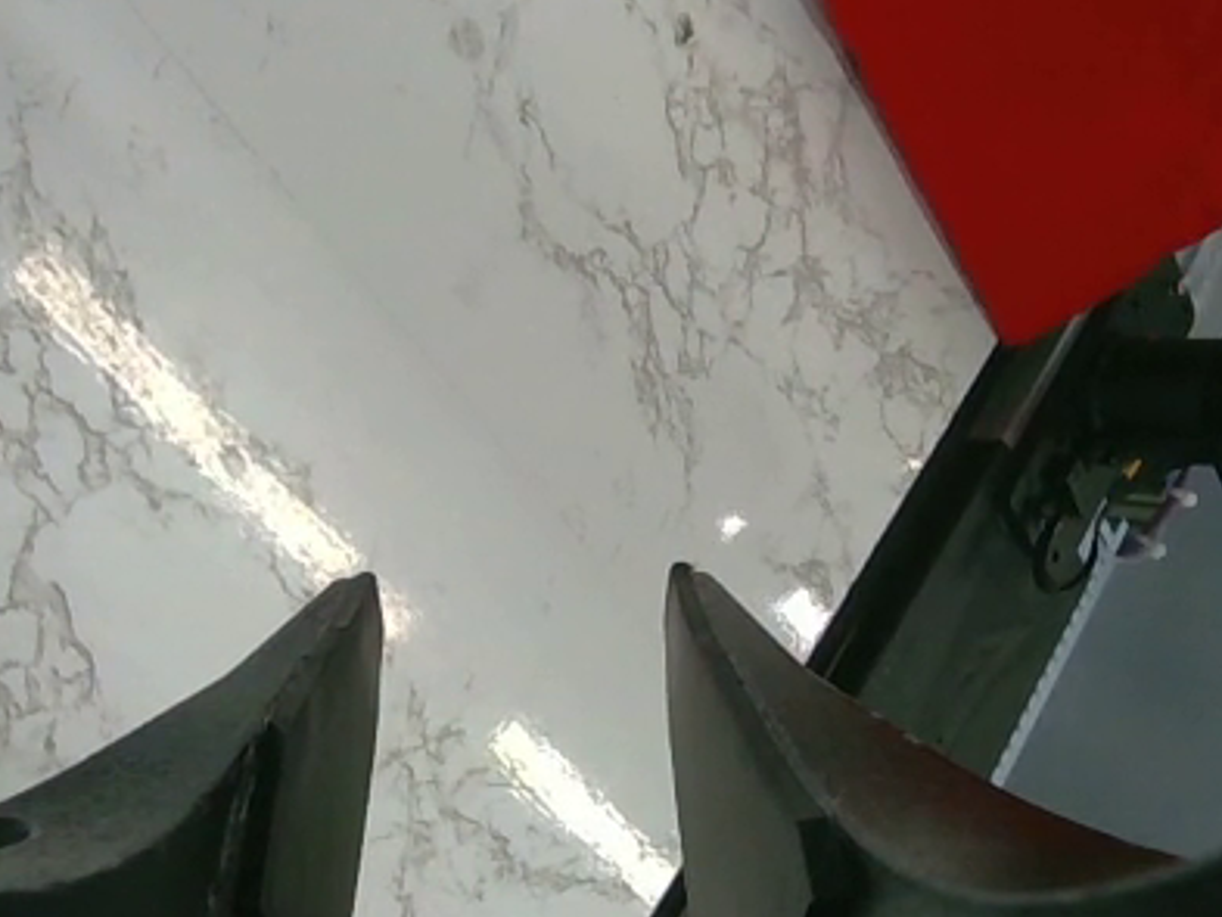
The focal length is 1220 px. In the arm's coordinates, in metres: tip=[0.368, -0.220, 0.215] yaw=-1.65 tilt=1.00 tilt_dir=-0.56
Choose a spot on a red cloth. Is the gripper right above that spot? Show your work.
Red cloth: pixel (1192, 17)
Spot straight below the gripper: (64, 501)
Gap right in the picture ~ 0.384 m
Gap up in the picture ~ 0.170 m
Picture right, in the arm's axes = (cos(yaw), sin(yaw)) = (cos(-1.65), sin(-1.65)) = (-0.079, -0.997)
Picture up, in the arm's axes = (-sin(yaw), cos(yaw)) = (0.997, -0.079)
Move = gap right * picture right + gap up * picture up = 0.384 * (-0.079, -0.997) + 0.170 * (0.997, -0.079) = (0.139, -0.396) m
Target = tip + move = (0.368, -0.220) + (0.139, -0.396) = (0.507, -0.616) m
Length of the move = sqrt(0.139**2 + (-0.396)**2) = 0.420 m
Lined up (within 0.02 m)? 0.420 >= 0.02, so no
